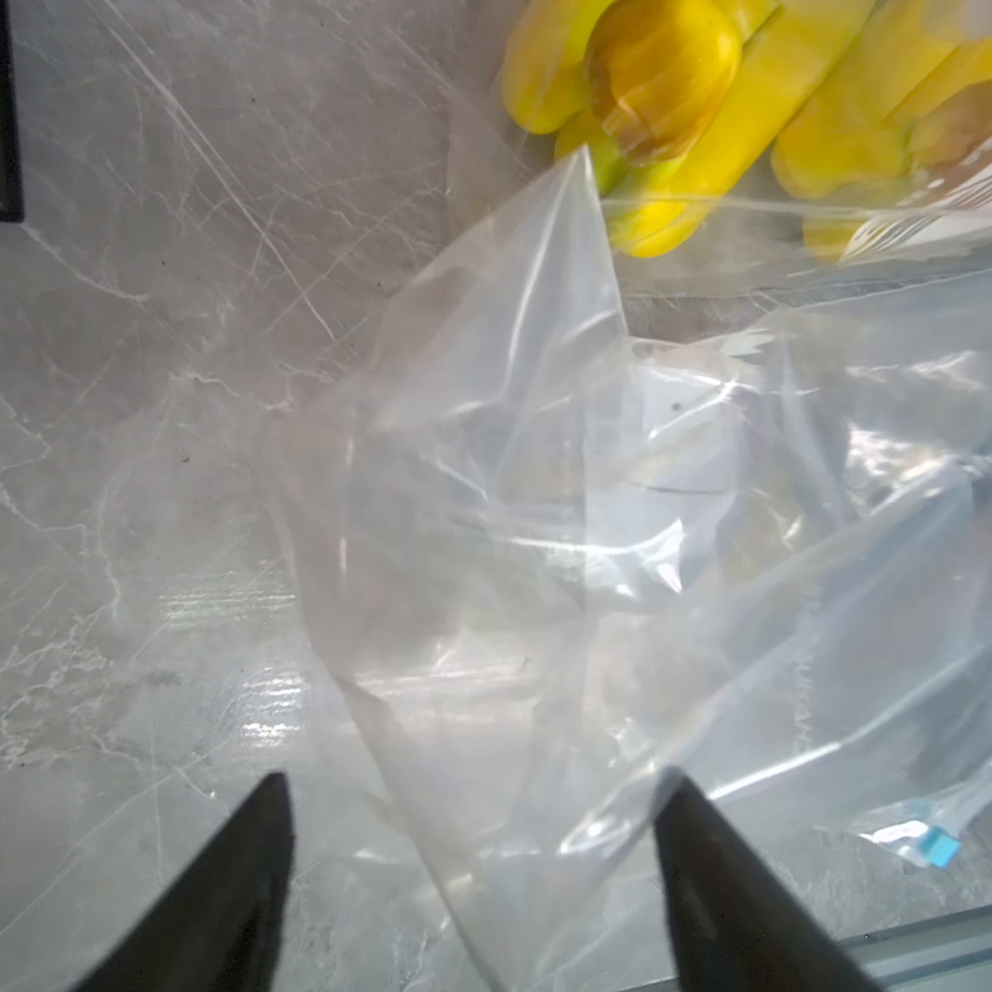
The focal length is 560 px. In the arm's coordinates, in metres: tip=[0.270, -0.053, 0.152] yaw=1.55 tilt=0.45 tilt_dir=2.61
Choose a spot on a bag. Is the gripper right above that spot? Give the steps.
Bag: at (806, 139)
Going straight down, the gripper lands at: (401, 588)
Offset right in the picture ≈ 0.148 m
Offset up in the picture ≈ 0.161 m
Picture right, in the arm's axes = (cos(yaw), sin(yaw)) = (cos(1.55), sin(1.55)) = (0.021, 1.000)
Picture up, in the arm's axes = (-sin(yaw), cos(yaw)) = (-1.000, 0.021)
Move = offset right · picture right + offset up · picture up = 0.148 · (0.021, 1.000) + 0.161 · (-1.000, 0.021) = (-0.158, 0.151) m
New position = tip + move = (0.270, -0.053) + (-0.158, 0.151) = (0.112, 0.098) m
Length of the move = √((-0.158)² + 0.151²) = 0.219 m
Lined up (within 0.02 m)? 0.219 ≥ 0.02, so no
